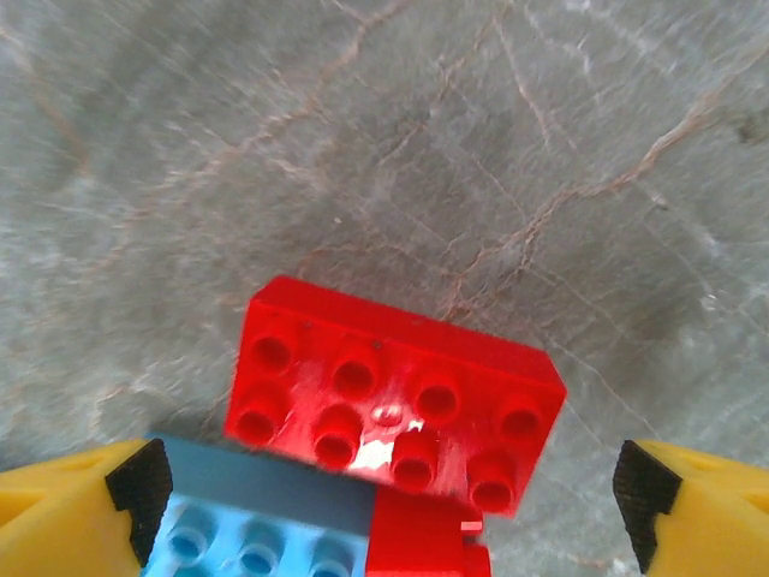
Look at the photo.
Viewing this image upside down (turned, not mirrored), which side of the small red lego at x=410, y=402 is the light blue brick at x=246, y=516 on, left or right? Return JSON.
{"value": "right"}
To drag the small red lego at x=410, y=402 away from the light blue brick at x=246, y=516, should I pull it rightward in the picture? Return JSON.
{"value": "yes"}
